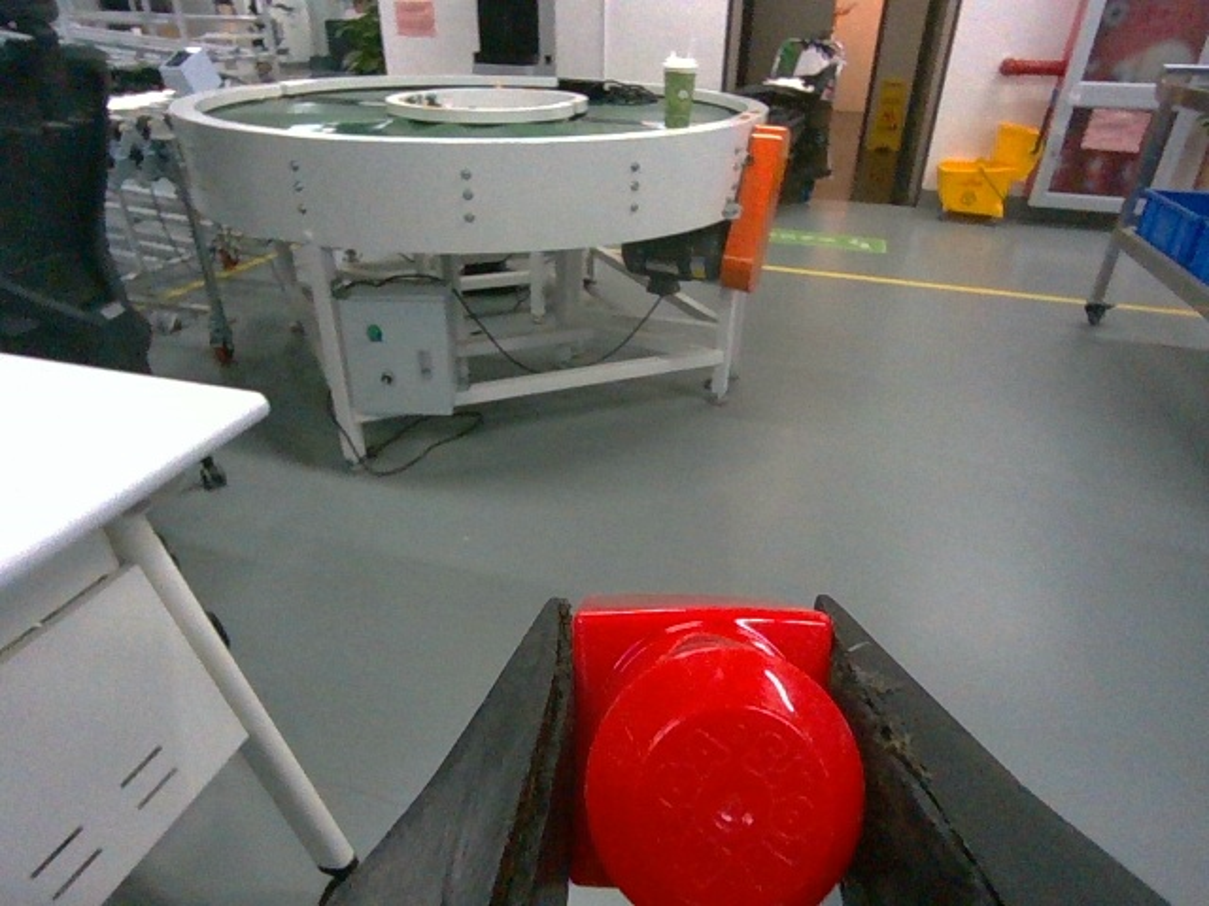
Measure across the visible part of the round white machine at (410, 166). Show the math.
Physical size ≈ 135.3 cm
Edges: (187, 166), (741, 166)
Size in pixels = 741 − 187 = 554 px
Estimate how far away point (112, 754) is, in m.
0.749
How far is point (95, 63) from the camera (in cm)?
139.2
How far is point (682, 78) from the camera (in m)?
1.908
